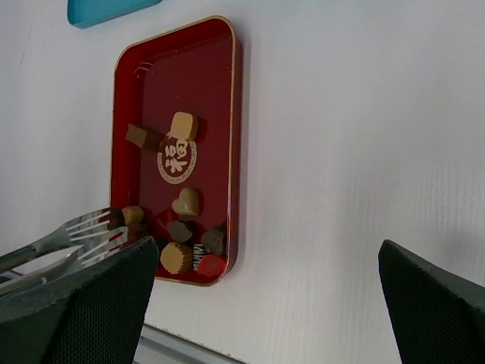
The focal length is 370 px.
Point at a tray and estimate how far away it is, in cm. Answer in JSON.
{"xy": [185, 69], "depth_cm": 36.8}
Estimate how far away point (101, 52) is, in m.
0.45
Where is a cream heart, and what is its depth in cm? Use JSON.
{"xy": [188, 203], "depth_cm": 34.2}
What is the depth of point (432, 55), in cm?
24.3
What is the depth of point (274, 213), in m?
0.31
